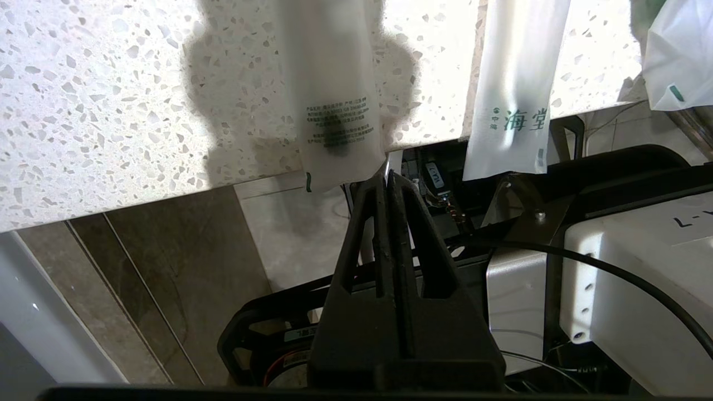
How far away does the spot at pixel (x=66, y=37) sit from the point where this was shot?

Roughly 13.4 cm

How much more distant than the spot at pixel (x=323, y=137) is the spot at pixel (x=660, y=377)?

Roughly 13.7 cm

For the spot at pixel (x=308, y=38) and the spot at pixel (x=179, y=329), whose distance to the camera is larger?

The spot at pixel (x=179, y=329)

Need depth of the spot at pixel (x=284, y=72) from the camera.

Roughly 14.0 cm

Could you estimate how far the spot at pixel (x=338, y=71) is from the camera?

Roughly 13.4 cm

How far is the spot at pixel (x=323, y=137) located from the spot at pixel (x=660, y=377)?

Roughly 32.8 cm

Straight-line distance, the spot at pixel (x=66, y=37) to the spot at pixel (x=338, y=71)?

Roughly 10.2 cm

